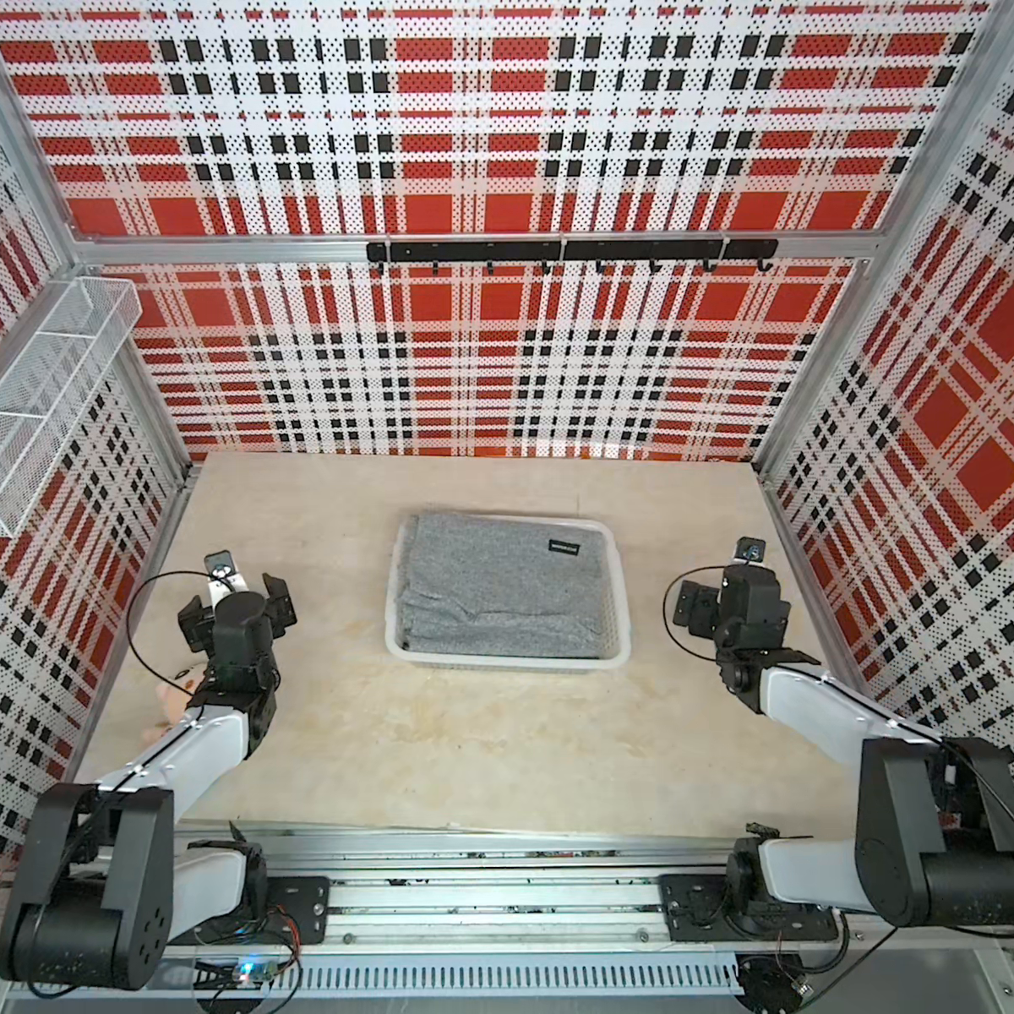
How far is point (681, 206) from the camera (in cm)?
88.9
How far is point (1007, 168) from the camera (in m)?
0.740
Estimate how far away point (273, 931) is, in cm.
73.1
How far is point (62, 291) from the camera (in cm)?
87.1
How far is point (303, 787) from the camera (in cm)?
86.0
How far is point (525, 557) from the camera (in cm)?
96.1
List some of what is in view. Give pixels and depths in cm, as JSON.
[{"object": "black hook rail", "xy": [433, 253], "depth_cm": 90.6}]
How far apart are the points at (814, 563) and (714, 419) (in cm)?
32.3
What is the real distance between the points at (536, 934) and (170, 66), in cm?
113.7
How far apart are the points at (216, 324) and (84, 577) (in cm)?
46.1
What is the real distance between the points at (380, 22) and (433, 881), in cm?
104.1
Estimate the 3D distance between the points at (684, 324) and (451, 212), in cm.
43.9
